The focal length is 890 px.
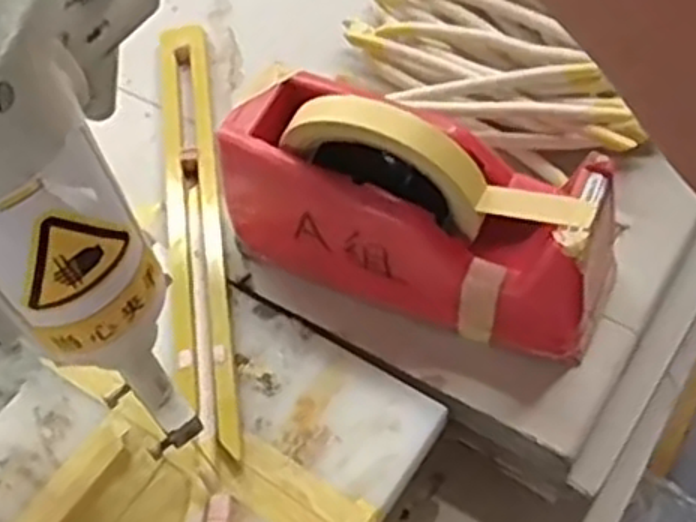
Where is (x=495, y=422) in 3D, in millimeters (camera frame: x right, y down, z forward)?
(75, 81, 446)

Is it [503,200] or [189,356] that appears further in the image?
[189,356]

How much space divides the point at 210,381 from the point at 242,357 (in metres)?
0.025

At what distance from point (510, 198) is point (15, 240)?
0.738 ft

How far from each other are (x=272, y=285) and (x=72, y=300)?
0.204m

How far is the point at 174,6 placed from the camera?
637 millimetres

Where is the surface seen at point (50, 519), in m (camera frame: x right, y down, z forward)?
(-0.144, 0.126, 0.435)

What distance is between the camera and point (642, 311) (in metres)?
0.465

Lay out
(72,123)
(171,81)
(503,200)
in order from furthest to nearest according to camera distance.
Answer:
(171,81)
(503,200)
(72,123)

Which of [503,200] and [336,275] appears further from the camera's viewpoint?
[336,275]

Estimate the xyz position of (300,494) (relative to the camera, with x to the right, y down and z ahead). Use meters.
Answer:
(-0.023, 0.114, 0.433)

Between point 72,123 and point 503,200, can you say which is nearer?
point 72,123

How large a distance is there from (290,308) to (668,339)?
0.698 feet

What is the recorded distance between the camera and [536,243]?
1.382 feet

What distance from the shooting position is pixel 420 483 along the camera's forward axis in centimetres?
49.2

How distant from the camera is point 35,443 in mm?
462

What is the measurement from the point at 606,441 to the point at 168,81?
0.354 meters

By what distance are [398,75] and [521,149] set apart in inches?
3.61

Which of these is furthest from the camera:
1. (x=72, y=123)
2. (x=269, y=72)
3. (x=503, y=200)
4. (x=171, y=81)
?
(x=171, y=81)

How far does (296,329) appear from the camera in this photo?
1.579 feet

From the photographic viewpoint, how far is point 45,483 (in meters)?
0.448

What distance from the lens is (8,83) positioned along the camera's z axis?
0.744 feet

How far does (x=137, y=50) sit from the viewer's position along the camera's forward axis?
61.4 cm
